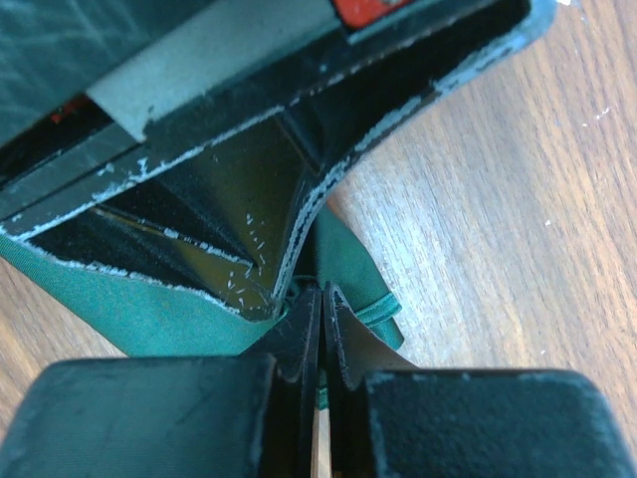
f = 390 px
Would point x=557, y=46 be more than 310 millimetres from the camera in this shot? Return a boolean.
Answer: false
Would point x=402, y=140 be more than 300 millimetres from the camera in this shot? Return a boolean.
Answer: false
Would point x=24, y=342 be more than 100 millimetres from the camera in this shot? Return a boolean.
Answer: true
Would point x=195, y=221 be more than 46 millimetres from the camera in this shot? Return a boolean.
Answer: true
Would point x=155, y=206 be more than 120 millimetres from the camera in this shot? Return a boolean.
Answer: false
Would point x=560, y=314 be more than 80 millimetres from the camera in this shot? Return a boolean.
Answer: true
